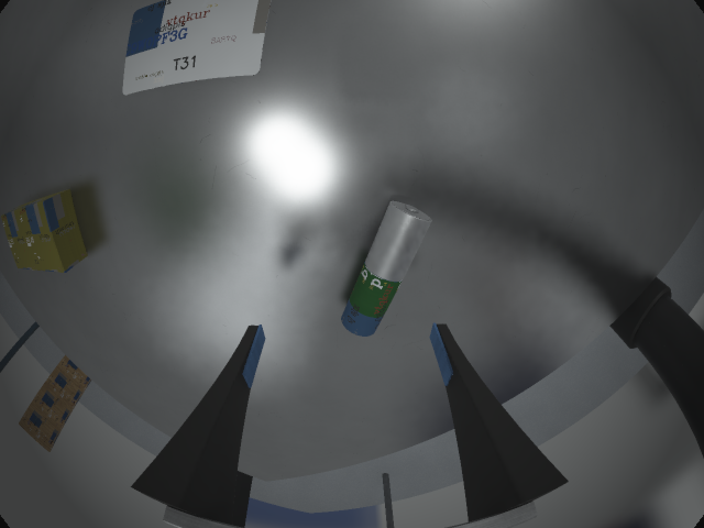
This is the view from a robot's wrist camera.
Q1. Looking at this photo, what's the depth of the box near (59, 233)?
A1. 0.104 m

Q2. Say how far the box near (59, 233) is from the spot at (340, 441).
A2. 0.316 m

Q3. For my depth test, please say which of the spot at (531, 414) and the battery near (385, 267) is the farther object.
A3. the spot at (531, 414)

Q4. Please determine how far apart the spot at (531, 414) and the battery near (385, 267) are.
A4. 2.853 m

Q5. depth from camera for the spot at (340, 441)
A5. 0.246 m

